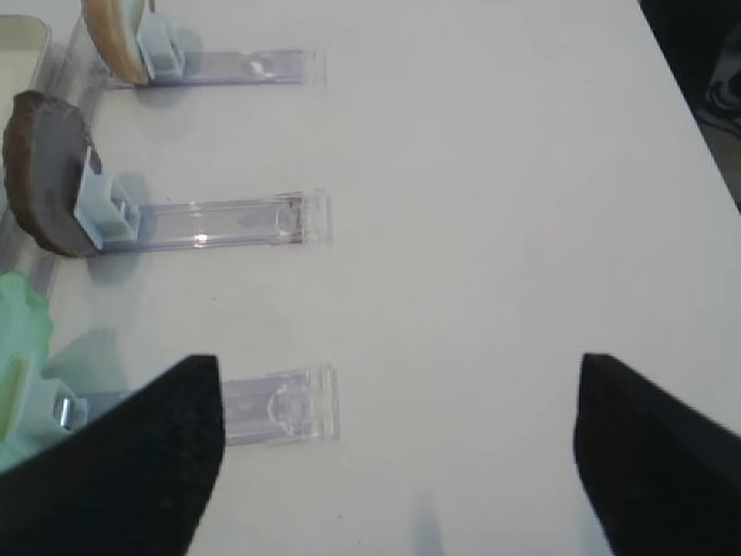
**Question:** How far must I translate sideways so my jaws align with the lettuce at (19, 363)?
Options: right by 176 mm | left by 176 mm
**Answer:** left by 176 mm

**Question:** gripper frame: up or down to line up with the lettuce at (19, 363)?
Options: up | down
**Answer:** down

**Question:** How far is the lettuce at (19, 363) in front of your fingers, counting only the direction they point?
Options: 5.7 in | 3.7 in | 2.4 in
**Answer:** 5.7 in

